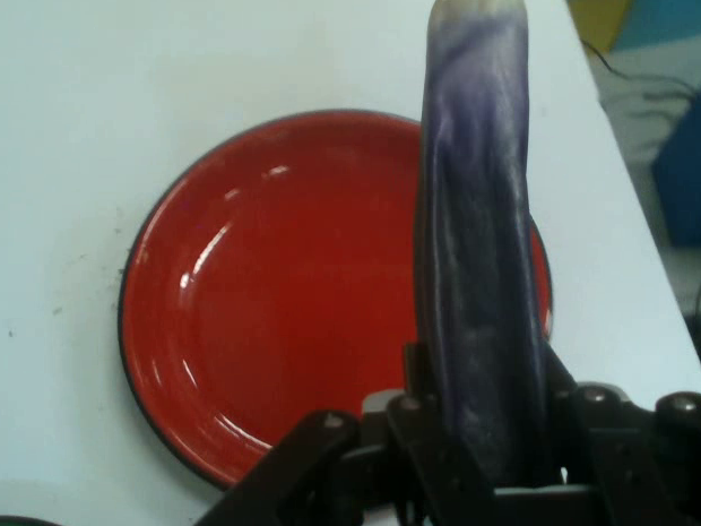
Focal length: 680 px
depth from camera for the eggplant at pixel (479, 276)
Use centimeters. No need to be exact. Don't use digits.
Sixteen centimetres
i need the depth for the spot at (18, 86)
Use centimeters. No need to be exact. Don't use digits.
Forty-nine centimetres
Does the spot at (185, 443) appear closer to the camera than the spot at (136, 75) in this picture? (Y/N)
Y
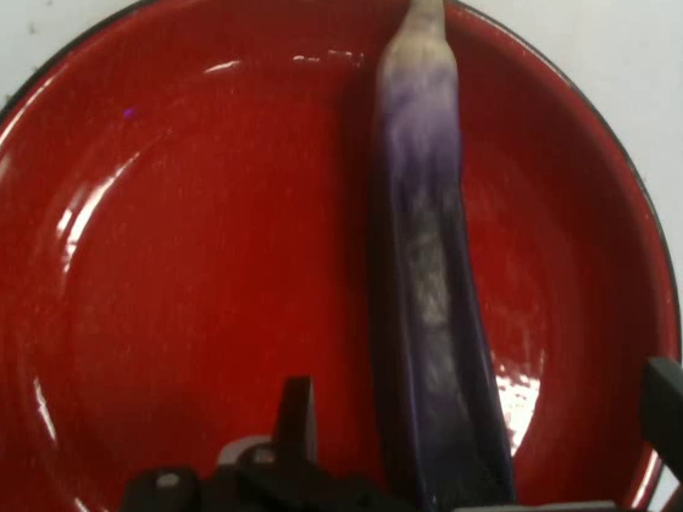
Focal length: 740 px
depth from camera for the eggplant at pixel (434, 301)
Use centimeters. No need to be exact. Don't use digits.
Twenty-five centimetres
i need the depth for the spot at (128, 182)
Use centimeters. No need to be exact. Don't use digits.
Twenty-seven centimetres
